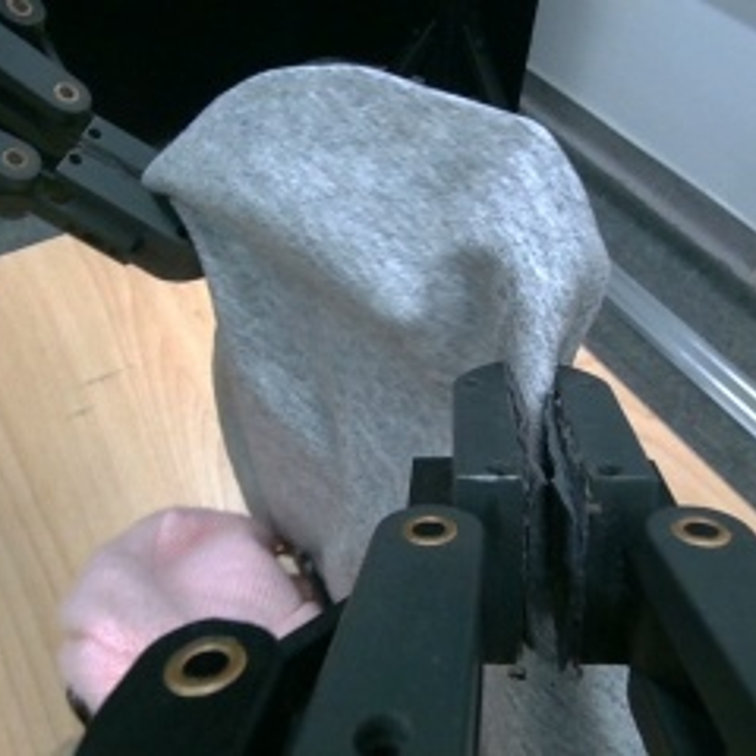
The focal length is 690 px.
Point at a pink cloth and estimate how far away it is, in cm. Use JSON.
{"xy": [187, 568], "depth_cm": 18.7}
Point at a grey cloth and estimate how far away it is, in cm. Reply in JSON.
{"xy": [382, 206], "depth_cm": 13.2}
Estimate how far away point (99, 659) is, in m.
0.144
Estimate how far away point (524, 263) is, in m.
0.125
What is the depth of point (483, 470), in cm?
7.9
